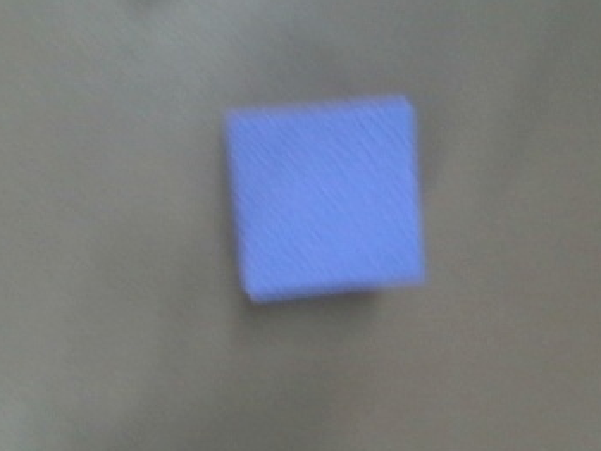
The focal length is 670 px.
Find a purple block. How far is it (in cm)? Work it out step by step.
Pixel: (322, 172)
Opposite edges: (318, 104), (334, 291)
Apparent size = sqrt((334 - 318)^2 + (291 - 104)^2) = 188 px
True size: about 6.1 cm
Depth = focal length * true size / apparent size = 670 * 6.1 / 188 = 21.7 cm
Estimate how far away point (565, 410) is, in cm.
30.5
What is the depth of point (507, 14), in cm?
27.4
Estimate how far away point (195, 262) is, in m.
0.27
